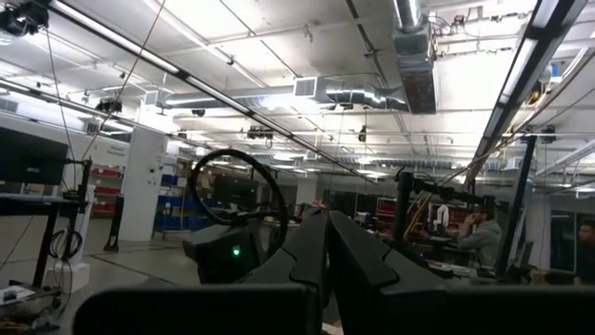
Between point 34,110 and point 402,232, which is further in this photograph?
point 34,110

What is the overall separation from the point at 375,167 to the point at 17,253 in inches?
201.98

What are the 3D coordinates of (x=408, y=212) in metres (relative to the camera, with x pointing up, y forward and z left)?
(-0.163, 1.161, -0.421)

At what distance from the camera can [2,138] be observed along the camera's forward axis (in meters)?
2.142

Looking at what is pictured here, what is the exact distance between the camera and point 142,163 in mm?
5145

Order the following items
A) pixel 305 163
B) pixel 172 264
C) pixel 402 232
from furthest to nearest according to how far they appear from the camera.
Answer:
pixel 305 163 > pixel 172 264 > pixel 402 232

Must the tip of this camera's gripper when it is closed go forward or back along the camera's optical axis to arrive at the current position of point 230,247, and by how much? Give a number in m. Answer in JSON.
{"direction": "forward", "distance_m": 0.188}

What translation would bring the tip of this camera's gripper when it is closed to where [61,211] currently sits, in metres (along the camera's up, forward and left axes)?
(-0.359, 2.619, 2.192)

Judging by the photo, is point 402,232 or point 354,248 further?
point 402,232

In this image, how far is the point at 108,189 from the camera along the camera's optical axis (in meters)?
5.190

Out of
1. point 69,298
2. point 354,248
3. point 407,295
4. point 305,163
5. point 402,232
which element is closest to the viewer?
point 407,295

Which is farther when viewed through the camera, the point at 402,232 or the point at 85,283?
the point at 85,283

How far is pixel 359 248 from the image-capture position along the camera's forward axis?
75 millimetres

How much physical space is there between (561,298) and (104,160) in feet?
20.072

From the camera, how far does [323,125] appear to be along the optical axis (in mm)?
5267

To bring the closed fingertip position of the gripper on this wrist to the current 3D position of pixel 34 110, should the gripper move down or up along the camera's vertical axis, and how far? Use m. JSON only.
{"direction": "up", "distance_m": 0.991}

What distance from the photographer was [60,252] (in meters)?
2.815

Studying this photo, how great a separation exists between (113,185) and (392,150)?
4911mm

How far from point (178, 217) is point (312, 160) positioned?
109.10 inches

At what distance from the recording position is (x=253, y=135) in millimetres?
5541

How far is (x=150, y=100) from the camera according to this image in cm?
485.1

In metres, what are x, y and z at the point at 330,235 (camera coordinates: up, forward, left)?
(-0.020, 0.090, -0.009)

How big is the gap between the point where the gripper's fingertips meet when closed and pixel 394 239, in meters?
1.146

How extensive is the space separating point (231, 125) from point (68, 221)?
10.441 feet

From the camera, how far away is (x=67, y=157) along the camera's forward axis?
2.640 meters

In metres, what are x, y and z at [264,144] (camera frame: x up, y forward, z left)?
(0.482, 5.657, 0.662)

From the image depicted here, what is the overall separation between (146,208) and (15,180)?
9.817 feet
